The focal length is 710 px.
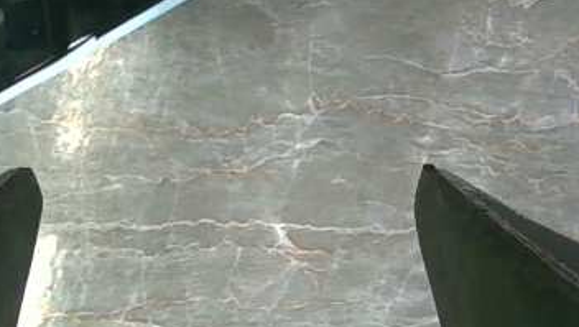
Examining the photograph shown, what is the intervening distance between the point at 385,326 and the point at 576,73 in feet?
0.360

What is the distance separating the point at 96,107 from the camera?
196 mm

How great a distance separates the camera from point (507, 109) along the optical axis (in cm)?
22.1

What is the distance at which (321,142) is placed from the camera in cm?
21.5

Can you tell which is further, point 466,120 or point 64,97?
point 466,120

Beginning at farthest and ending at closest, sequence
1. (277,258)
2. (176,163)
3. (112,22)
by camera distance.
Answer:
(277,258) → (176,163) → (112,22)

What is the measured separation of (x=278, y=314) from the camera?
25.1 centimetres

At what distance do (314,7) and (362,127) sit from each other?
0.139 feet

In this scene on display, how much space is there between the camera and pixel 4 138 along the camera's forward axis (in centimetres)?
19.6

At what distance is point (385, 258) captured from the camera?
0.806ft

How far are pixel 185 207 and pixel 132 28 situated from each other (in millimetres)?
61

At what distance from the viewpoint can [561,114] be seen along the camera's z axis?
0.740 feet

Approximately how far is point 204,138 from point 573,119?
0.378ft

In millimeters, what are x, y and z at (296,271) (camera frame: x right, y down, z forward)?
(2, 36, 242)

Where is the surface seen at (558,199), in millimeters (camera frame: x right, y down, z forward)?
(89, 11, 245)

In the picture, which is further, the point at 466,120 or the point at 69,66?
the point at 466,120

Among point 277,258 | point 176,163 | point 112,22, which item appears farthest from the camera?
point 277,258

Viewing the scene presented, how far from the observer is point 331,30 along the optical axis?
0.196m

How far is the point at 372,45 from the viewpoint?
201 mm

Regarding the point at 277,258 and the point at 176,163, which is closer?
the point at 176,163

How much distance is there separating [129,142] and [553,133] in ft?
0.433

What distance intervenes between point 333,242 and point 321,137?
41 millimetres

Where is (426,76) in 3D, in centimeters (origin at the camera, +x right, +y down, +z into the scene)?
(4.0, -2.6, 21.0)
